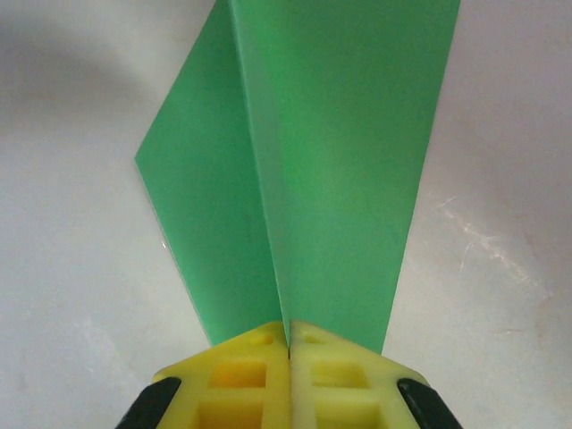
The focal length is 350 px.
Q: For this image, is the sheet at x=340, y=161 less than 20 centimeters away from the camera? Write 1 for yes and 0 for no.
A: 1
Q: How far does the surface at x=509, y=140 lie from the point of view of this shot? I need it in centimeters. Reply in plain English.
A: In camera coordinates, the surface at x=509, y=140 has a depth of 12.0 centimeters.
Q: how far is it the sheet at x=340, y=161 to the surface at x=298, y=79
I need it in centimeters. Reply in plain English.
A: As the crow flies, the sheet at x=340, y=161 to the surface at x=298, y=79 is 3.7 centimeters.
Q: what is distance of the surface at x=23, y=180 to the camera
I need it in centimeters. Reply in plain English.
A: The distance between the lens and the surface at x=23, y=180 is 12.8 centimeters.
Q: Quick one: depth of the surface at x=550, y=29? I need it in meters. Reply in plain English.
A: In this image, the depth of the surface at x=550, y=29 is roughly 0.132 meters.
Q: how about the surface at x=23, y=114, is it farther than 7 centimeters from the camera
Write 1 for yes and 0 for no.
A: 1
